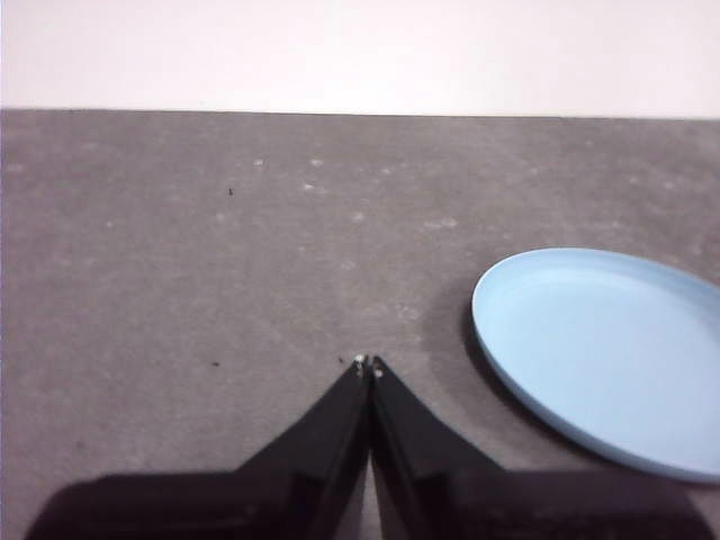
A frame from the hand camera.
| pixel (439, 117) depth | 78.9cm |
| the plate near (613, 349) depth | 33.6cm |
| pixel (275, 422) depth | 26.9cm |
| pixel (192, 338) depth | 31.9cm |
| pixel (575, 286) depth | 39.5cm |
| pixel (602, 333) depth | 34.9cm |
